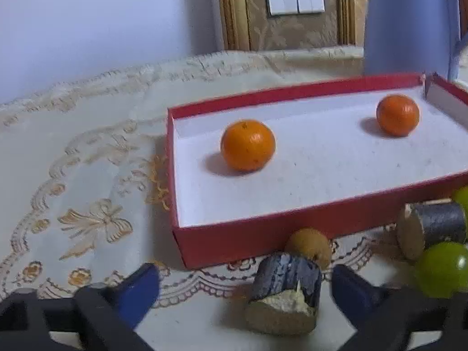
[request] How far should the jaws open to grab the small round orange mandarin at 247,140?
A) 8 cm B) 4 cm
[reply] B
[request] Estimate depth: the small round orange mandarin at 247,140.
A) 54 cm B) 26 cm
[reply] B
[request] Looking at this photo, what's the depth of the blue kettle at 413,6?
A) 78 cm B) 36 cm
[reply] B
